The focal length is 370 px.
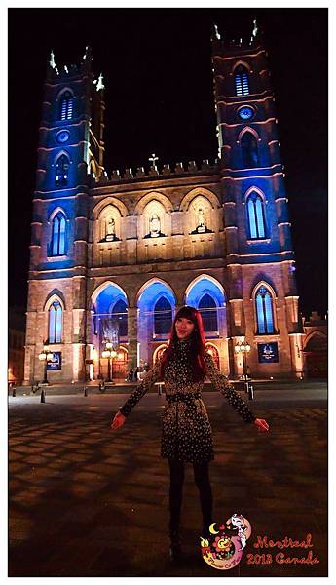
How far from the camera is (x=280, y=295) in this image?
28188 millimetres

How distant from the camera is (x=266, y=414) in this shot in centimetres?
961

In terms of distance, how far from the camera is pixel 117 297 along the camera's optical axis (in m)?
33.5

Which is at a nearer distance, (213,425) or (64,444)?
(64,444)

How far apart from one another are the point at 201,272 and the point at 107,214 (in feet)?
34.1

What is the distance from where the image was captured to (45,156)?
116 feet

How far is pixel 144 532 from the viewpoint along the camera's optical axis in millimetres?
2955

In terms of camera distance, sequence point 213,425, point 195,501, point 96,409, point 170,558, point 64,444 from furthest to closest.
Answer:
point 96,409 > point 213,425 > point 64,444 > point 195,501 > point 170,558

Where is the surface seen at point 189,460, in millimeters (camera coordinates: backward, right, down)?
(-2617, 152, 1192)

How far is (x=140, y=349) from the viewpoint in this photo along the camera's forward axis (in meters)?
31.0

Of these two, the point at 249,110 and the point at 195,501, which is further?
the point at 249,110

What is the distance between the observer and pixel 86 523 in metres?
3.18

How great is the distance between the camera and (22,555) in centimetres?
264

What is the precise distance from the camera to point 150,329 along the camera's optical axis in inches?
1248

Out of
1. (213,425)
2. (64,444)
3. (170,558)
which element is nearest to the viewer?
(170,558)

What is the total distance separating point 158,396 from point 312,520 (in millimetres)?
15366

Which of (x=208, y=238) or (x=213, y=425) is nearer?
(x=213, y=425)

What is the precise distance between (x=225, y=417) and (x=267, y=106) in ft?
103

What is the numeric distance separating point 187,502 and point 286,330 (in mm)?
25400

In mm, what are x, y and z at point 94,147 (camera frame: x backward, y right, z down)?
(-38406, -7604, -15055)

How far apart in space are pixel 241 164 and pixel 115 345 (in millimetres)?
18532

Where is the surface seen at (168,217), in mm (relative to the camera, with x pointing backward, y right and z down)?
(-31562, 0, -6374)

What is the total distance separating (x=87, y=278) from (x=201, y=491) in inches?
1170
